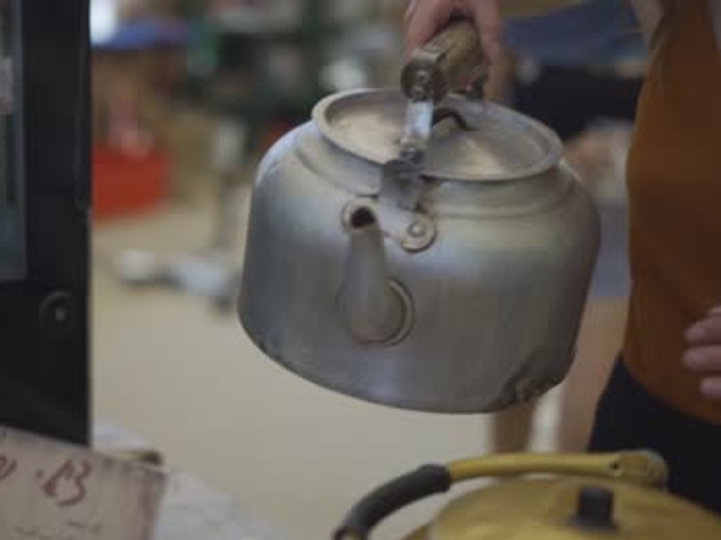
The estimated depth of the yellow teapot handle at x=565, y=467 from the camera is 3.8 feet.
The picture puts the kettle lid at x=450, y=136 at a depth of 4.0 feet.
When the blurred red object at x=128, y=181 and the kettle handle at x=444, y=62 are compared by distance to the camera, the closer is the kettle handle.
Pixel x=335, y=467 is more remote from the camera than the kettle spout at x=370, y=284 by 5.6 feet.
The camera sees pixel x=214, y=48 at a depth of 15.3 feet.
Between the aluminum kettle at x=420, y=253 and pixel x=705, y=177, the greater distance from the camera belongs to pixel x=705, y=177.
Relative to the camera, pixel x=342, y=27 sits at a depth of 15.6 feet.
